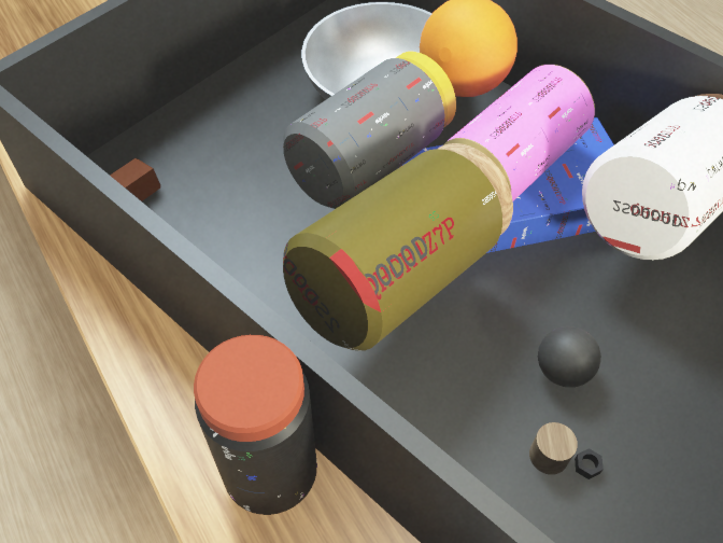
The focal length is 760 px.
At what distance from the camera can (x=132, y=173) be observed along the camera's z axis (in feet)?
2.055

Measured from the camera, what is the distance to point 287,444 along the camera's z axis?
0.410 meters

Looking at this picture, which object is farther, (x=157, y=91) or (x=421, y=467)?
(x=157, y=91)

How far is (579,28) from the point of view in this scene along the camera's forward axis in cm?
63.3

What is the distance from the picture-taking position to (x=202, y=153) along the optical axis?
26.50 inches

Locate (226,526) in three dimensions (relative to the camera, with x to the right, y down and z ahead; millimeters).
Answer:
(-87, 164, 487)

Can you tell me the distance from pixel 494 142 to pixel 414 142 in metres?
0.064

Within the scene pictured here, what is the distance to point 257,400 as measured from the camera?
39.4 cm

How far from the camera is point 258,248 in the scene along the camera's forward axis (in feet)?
2.010

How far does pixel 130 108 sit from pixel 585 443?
0.475m

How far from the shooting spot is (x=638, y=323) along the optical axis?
0.574 metres

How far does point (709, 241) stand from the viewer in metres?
0.620

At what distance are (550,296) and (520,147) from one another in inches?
4.78

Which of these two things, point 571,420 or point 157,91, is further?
point 157,91

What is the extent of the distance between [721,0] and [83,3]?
1637 mm

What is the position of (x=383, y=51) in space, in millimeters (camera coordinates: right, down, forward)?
(22, -216, 741)
